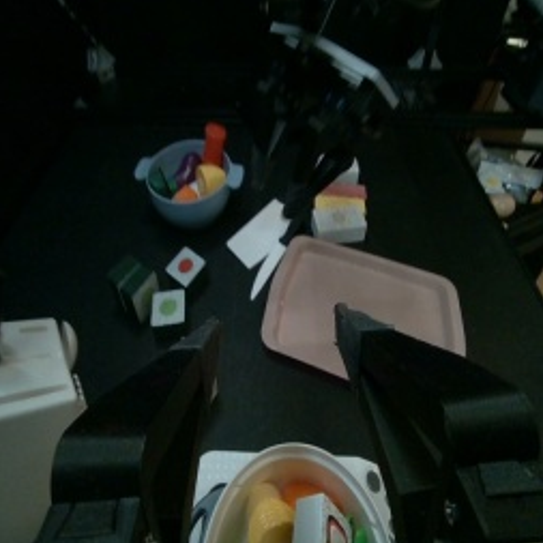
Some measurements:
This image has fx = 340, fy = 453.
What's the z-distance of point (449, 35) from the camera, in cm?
79.8 centimetres
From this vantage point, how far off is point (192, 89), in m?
0.766 metres
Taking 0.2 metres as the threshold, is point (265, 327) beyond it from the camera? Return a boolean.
true
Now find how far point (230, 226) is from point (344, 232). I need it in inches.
6.7 inches
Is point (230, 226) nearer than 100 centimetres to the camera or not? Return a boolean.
true
